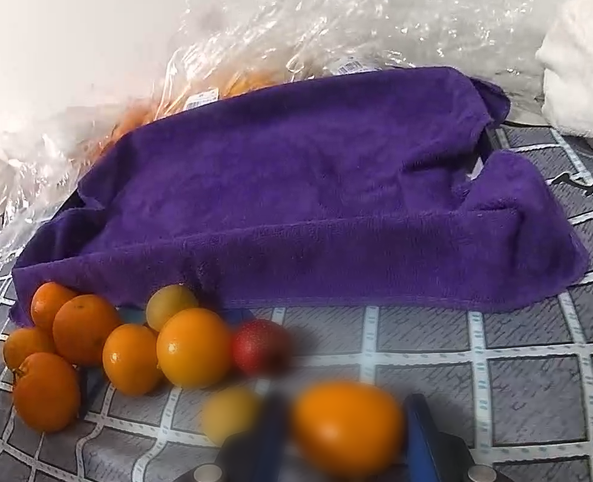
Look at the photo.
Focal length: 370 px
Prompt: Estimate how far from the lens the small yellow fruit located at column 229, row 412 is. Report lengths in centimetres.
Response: 12 cm

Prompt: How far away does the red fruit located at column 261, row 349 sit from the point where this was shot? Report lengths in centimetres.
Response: 14 cm

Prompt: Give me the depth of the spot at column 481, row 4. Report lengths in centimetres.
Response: 30 cm

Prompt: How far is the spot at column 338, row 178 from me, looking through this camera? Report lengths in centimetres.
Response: 23 cm

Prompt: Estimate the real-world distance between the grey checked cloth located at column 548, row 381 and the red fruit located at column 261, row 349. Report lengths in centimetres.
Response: 11 cm

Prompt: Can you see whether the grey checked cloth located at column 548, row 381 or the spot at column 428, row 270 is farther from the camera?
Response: the spot at column 428, row 270

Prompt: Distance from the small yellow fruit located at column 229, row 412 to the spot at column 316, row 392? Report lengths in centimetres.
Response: 4 cm

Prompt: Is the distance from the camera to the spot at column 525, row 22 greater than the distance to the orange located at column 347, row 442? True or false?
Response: true

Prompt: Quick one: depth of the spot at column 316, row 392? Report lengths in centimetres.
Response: 11 cm

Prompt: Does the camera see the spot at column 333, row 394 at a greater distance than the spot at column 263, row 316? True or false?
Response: false

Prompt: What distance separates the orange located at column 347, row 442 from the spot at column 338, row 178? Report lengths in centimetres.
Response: 17 cm

